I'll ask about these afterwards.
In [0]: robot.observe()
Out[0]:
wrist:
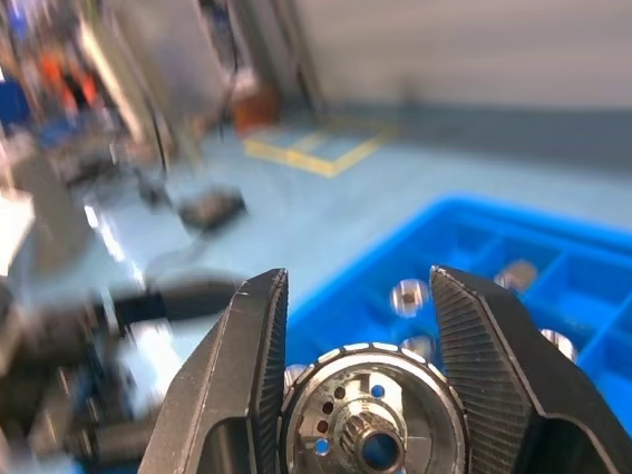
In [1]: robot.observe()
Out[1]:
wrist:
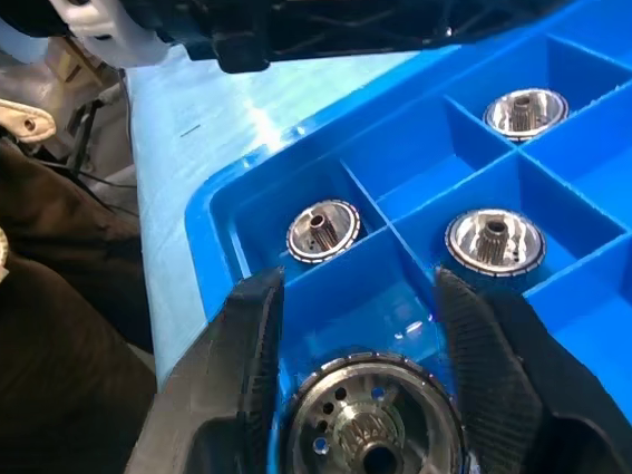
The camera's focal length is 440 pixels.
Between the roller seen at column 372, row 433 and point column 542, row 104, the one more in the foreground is the roller seen at column 372, row 433.
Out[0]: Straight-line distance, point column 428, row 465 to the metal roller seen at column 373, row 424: 0.5 in.
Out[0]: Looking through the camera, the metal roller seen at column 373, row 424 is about 3.1 in away.
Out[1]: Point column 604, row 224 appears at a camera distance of 5.7 in.
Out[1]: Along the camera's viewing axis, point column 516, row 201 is 7.3 in out.
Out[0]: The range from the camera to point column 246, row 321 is 2.9 in.
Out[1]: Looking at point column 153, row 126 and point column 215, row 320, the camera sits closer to point column 215, row 320.
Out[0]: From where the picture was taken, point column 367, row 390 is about 3.3 in away.
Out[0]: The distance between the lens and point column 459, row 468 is 3.0 in.
